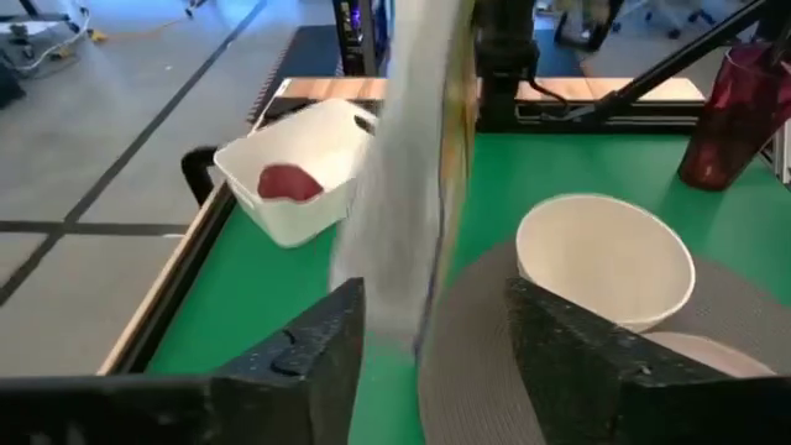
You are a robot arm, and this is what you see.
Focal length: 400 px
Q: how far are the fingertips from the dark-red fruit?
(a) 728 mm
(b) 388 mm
b
